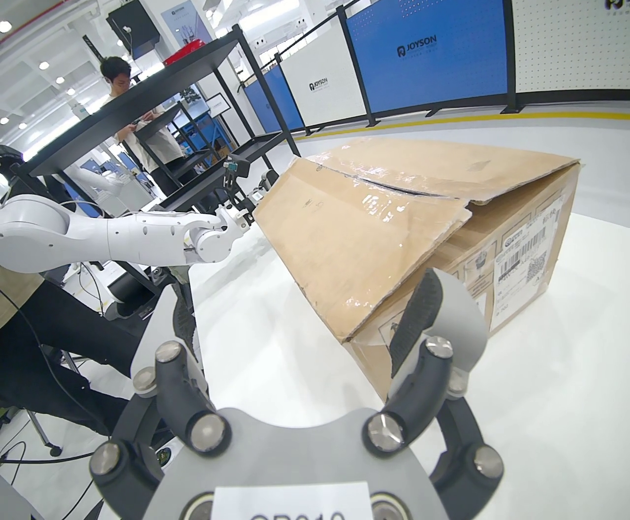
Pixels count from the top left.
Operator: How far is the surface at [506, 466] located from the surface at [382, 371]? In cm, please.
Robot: 13.7
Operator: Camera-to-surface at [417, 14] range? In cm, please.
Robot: 169.7
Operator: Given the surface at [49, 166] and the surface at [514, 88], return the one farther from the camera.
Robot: surface at [514, 88]
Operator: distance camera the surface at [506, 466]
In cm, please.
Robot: 19.1
